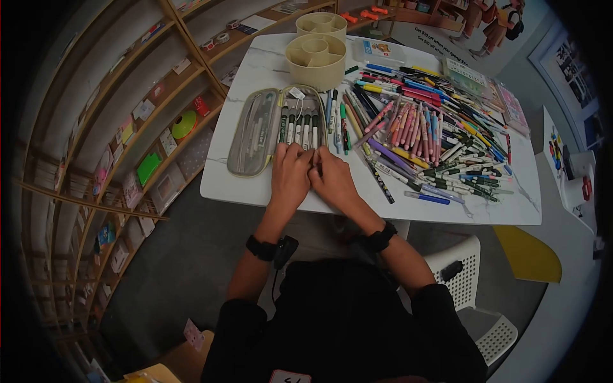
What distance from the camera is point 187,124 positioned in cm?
85.1

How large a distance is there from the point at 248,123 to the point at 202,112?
0.642 metres

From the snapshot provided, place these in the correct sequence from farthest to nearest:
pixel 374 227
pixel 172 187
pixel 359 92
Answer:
pixel 172 187, pixel 359 92, pixel 374 227

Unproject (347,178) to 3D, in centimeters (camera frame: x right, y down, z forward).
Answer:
(6.5, -2.2, 34.8)

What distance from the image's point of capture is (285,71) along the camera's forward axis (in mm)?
489

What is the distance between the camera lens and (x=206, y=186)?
1.375ft

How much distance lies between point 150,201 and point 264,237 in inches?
49.76

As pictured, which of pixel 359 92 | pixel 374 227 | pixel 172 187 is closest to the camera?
pixel 374 227

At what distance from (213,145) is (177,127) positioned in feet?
2.211

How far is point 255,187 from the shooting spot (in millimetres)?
409

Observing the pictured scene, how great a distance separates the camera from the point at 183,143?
2.760ft

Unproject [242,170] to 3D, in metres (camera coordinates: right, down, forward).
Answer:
(-0.150, -0.044, 0.410)

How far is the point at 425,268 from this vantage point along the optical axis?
11.75 inches

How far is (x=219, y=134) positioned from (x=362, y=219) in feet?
1.283

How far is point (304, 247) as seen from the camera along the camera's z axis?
0.511 m

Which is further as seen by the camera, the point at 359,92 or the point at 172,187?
the point at 172,187

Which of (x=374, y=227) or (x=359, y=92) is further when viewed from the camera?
(x=359, y=92)

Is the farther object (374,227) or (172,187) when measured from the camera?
(172,187)

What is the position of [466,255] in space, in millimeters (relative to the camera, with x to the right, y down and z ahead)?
(671, 277, 616)

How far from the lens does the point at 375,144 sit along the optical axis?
40.3cm

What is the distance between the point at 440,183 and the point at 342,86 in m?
0.342

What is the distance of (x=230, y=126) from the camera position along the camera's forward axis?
0.444m

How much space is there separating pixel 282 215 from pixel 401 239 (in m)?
0.216
